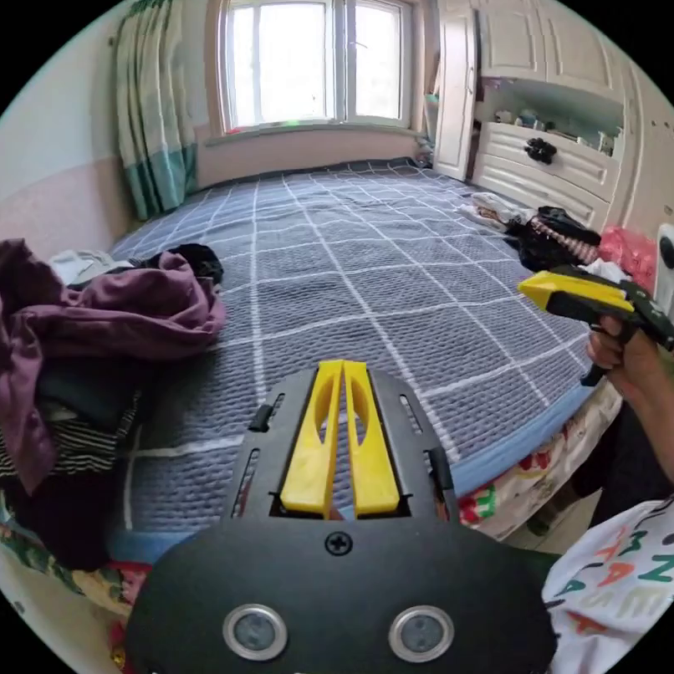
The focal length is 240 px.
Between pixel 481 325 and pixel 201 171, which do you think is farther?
pixel 201 171

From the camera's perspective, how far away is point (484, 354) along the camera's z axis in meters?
0.317

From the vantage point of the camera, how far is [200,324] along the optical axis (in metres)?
0.305

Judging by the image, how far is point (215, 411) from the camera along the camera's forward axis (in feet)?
0.827

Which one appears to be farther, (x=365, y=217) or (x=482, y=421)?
(x=365, y=217)

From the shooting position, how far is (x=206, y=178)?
4.677ft

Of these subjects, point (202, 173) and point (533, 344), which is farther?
point (202, 173)

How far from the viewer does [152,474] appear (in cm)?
18.8

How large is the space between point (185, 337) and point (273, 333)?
131mm

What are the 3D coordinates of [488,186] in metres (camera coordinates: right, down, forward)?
(1.005, -1.050, 1.218)

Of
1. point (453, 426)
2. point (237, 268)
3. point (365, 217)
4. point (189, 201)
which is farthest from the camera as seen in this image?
point (189, 201)

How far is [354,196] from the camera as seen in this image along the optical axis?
1.022 m

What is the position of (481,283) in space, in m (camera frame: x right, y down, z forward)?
(0.337, -0.134, 0.488)

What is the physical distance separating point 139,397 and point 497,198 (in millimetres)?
1276

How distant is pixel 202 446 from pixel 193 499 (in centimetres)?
6.0

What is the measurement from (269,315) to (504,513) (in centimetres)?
43.3

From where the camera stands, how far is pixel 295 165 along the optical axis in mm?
1574

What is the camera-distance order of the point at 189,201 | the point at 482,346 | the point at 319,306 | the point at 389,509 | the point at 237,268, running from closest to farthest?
the point at 389,509
the point at 482,346
the point at 319,306
the point at 237,268
the point at 189,201

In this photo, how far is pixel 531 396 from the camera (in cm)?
25.6

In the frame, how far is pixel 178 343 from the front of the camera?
0.272 meters

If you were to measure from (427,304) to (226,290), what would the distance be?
0.388 meters

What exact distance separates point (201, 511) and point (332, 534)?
21.9 cm

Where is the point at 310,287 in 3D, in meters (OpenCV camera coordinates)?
(-0.050, -0.095, 0.444)
